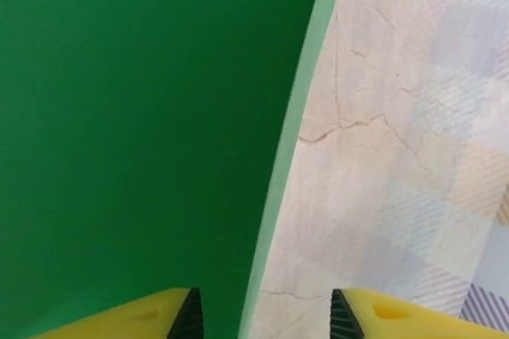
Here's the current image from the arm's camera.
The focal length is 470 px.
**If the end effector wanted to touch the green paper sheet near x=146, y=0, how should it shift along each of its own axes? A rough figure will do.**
0.02 meters to the left; 0.06 meters up; 0.03 meters forward

